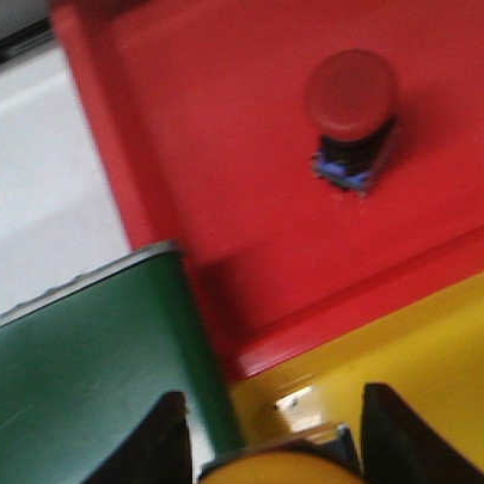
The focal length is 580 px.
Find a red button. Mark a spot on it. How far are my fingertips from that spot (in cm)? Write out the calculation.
Where the fingertips would meet: pixel (280, 433), depth ≈ 11.7 cm
Red button: pixel (351, 92), depth ≈ 23.6 cm
Ahead = object depth − fingertip depth = 23.6 − 11.7 = 11.9 cm
Right of the fingertips ≈ 2.9 cm
Down from the fingertips ≈ -10.5 cm
Total distance = √(ahead² + right² + down²) = √(11.9² + 2.9² + (-10.5)²) = 16.1 cm
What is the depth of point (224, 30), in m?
0.330
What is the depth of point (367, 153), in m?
0.264
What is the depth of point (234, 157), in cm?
31.4
